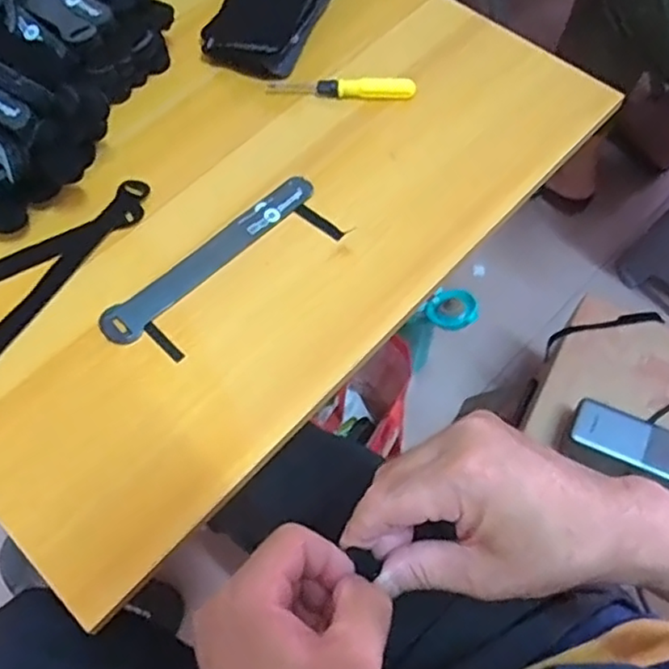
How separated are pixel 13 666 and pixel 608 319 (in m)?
0.690

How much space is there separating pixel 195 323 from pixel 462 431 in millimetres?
251

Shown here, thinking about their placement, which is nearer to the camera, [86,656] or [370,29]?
[86,656]

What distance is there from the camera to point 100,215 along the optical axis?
1.749ft

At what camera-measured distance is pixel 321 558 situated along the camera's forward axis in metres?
0.317

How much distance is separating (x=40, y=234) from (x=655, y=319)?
2.194 ft

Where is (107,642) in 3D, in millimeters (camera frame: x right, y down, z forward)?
(-154, 208, 438)

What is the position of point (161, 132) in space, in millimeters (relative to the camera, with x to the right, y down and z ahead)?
(-152, -178, 570)

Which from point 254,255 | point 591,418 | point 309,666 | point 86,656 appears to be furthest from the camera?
point 591,418

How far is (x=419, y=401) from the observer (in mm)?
1049

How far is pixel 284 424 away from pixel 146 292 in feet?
0.485

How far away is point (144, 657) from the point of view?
1.471ft

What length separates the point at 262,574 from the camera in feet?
0.966

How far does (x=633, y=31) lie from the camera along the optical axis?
0.813 m

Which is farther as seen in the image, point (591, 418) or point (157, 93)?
point (591, 418)

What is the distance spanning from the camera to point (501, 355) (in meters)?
1.037

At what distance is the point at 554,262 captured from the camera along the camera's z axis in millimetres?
1066

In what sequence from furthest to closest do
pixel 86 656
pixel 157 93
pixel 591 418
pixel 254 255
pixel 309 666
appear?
pixel 591 418 → pixel 157 93 → pixel 254 255 → pixel 86 656 → pixel 309 666

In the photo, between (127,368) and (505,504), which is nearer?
(505,504)

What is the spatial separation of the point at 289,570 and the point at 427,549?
6.8cm

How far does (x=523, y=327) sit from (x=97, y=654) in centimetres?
78.1

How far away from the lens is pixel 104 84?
21.85 inches

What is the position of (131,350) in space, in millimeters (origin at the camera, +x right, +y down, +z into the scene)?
(-149, 12, 475)
